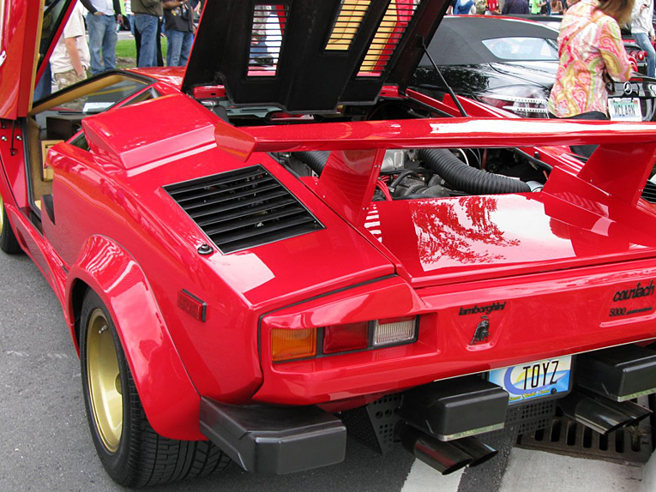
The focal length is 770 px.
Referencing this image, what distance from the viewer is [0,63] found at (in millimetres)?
4405

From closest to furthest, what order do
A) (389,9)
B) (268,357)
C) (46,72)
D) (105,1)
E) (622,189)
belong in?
1. (268,357)
2. (622,189)
3. (389,9)
4. (46,72)
5. (105,1)

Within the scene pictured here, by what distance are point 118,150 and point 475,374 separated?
4.98 ft

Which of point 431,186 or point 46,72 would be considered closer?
point 431,186

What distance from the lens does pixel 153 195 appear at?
2.53 metres

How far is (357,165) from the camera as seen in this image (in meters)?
2.35

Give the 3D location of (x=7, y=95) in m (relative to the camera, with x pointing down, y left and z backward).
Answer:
(-0.83, 1.77, -4.36)

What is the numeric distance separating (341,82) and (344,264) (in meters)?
1.57

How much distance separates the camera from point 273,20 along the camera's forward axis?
3.15m

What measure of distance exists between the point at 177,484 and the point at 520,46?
6.22 meters

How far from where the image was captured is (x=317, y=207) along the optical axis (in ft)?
8.07

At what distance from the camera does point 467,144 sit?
2122 mm

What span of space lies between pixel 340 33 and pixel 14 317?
2.38 meters

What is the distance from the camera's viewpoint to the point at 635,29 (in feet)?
39.7

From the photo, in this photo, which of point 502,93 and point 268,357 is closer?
point 268,357

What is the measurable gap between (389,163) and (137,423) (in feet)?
6.12

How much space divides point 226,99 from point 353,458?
1601 millimetres

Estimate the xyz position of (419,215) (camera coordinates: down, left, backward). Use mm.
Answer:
(-111, -334, -2780)

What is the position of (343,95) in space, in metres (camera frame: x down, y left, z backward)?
(-0.71, -0.07, -3.64)

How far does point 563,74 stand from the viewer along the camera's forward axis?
4903mm

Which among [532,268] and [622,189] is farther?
[622,189]

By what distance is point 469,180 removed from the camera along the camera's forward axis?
351 centimetres

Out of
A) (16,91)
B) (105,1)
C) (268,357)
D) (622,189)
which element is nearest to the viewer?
(268,357)
